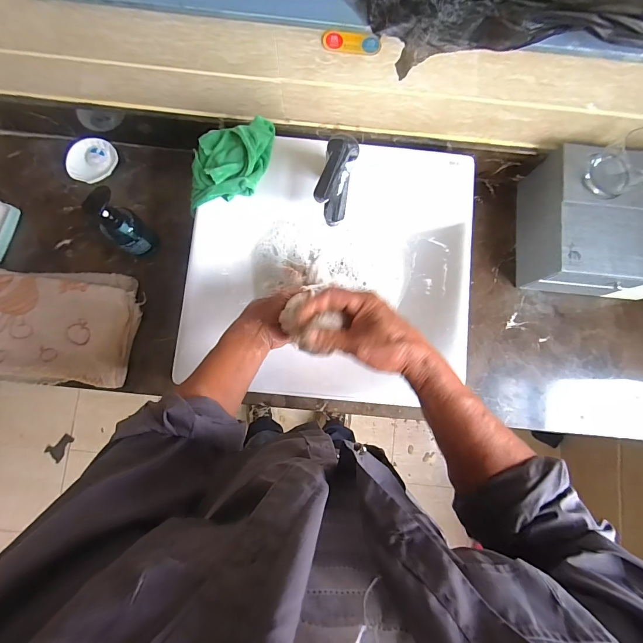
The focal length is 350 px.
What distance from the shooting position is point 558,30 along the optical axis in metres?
0.402

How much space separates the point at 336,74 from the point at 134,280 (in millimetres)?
543

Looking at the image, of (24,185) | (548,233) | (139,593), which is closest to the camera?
(139,593)

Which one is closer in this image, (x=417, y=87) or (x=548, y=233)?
(x=417, y=87)

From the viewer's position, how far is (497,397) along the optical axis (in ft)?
2.301

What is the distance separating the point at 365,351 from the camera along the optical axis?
37.6cm

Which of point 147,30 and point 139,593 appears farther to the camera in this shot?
point 147,30

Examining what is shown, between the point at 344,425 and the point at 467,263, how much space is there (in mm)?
859

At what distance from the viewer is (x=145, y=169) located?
0.798 metres

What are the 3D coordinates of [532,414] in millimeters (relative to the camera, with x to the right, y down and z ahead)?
(423, 187, 708)

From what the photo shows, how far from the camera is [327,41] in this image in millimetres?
493

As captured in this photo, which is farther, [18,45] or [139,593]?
[18,45]

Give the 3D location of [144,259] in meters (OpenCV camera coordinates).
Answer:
(-0.374, -0.130, 0.743)

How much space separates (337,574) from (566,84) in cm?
68.4

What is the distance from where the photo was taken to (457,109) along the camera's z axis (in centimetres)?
58.5

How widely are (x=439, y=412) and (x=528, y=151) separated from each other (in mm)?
564

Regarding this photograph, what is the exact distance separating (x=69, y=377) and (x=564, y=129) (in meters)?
1.008

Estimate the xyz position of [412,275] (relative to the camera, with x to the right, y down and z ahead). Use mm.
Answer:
(167, -84, 642)

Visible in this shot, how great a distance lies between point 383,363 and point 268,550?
217 millimetres

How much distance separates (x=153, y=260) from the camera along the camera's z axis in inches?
29.27

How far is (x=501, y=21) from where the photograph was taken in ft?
1.332

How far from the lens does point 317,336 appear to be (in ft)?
1.275

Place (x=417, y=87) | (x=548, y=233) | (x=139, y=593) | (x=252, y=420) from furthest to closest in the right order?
(x=252, y=420), (x=548, y=233), (x=417, y=87), (x=139, y=593)
